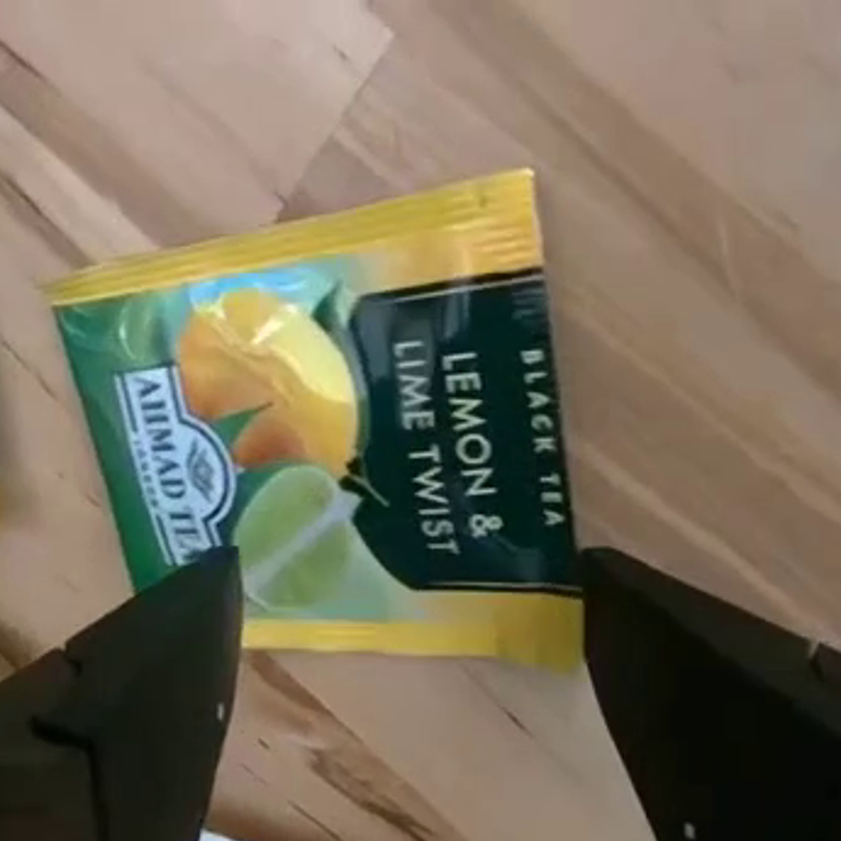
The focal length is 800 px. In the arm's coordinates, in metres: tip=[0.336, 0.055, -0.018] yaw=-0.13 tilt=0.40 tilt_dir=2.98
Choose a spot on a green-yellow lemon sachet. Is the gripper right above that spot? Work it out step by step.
Green-yellow lemon sachet: at (332, 415)
Spot straight below the gripper: (436, 569)
Gap right in the picture ≈ -0.015 m
Gap up in the picture ≈ 0.021 m
Picture right, in the arm's axes = (cos(yaw), sin(yaw)) = (cos(-0.13), sin(-0.13)) = (0.992, -0.130)
Picture up, in the arm's axes = (-sin(yaw), cos(yaw)) = (0.130, 0.992)
Move = gap right * picture right + gap up * picture up = -0.015 * (0.992, -0.130) + 0.021 * (0.130, 0.992) = (-0.012, 0.023) m
Goal = tip + move = (0.336, 0.055) + (-0.012, 0.023) = (0.324, 0.078) m
Length of the move = sqrt((-0.012)^2 + 0.023^2) = 0.026 m
Lined up (within 0.02 m)? 0.026 >= 0.02, so no
